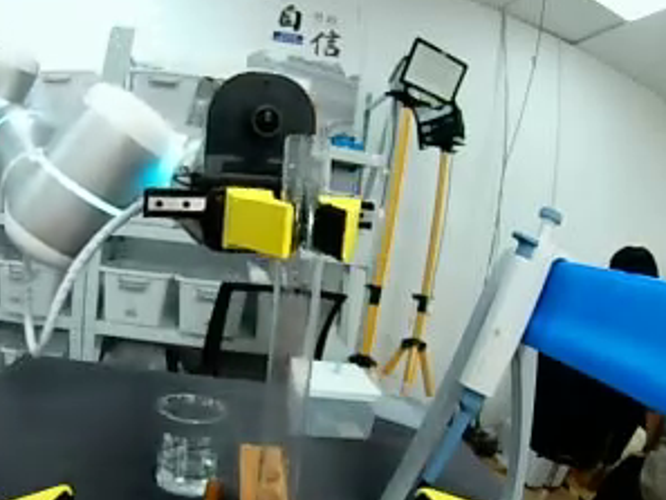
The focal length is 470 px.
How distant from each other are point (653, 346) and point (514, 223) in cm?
264.2

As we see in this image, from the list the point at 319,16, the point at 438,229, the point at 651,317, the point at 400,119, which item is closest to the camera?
the point at 651,317

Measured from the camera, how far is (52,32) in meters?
2.133

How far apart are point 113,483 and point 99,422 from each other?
0.459 feet

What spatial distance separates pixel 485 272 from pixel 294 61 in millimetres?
1553

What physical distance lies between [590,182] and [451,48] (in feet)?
4.048

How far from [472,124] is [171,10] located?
176.6 cm

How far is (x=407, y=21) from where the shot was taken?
2.506 meters

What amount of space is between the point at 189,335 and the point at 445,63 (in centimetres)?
151.2

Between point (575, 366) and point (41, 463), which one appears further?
point (41, 463)

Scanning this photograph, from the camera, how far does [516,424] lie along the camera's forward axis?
0.404 metres

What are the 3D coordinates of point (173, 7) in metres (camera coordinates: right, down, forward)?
(-0.793, -1.370, 2.262)

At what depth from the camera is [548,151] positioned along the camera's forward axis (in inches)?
107.16

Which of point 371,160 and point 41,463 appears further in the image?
point 371,160

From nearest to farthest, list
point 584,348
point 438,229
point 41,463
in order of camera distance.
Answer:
point 584,348
point 41,463
point 438,229

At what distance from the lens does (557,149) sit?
2736 mm

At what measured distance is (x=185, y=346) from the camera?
6.004 feet

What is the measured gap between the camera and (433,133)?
7.064 ft

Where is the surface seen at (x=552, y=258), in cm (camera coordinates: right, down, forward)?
(16.4, 0.1, 32.6)

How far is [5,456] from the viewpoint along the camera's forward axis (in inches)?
13.84

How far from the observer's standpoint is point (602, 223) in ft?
9.293

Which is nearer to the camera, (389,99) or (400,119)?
(400,119)

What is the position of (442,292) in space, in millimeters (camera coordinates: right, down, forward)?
(616, 221, 2592)
